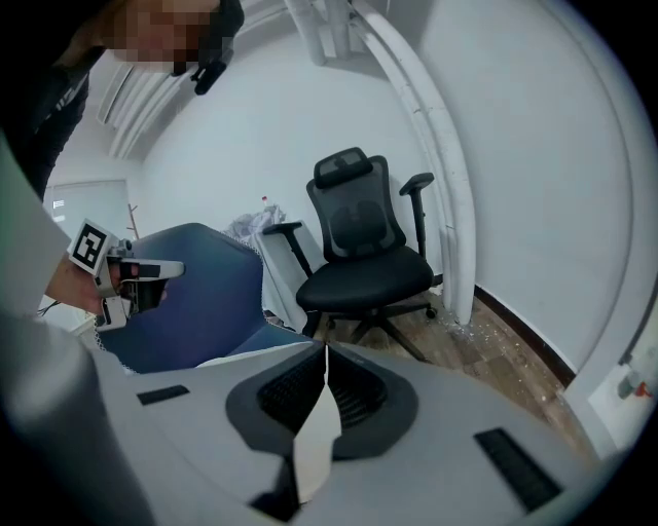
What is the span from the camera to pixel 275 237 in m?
0.640

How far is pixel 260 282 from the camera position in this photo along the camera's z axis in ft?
1.426

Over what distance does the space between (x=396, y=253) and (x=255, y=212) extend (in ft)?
3.349

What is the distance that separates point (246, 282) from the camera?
1.313 feet

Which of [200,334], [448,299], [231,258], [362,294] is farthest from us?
[448,299]

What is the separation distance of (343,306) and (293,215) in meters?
0.801

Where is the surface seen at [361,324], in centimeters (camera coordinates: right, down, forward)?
(15.9, 28.8, 72.2)

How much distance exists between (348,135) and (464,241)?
0.924 m

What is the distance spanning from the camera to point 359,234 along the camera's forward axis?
2.800 ft

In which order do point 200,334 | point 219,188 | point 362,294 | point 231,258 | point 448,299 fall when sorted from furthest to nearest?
point 219,188, point 448,299, point 362,294, point 231,258, point 200,334

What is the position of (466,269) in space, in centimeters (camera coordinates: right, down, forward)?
(59.2, 1.9, 54.0)

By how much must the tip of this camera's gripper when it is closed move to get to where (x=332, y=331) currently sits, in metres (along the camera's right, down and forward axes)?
(0.031, 0.370, 0.841)

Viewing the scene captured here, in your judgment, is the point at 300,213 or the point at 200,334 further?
the point at 300,213

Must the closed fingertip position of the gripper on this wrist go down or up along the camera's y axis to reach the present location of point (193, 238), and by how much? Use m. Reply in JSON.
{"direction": "up", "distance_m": 0.126}

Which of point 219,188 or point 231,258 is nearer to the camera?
point 231,258

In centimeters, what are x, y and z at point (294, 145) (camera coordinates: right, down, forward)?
(-23.5, -82.3, 89.4)

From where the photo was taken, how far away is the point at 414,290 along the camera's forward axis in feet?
1.362

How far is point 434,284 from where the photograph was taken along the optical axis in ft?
3.366

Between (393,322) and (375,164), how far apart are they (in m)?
0.909

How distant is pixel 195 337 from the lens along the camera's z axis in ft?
0.934

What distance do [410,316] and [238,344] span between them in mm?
874

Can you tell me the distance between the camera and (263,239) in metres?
0.570

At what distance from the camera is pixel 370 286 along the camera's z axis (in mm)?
479

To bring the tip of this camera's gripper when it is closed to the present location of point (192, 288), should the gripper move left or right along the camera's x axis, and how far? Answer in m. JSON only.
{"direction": "left", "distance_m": 0.327}

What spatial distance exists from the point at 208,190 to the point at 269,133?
0.728 meters

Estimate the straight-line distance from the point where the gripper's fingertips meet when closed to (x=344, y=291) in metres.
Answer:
0.410

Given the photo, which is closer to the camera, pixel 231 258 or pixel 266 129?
pixel 231 258
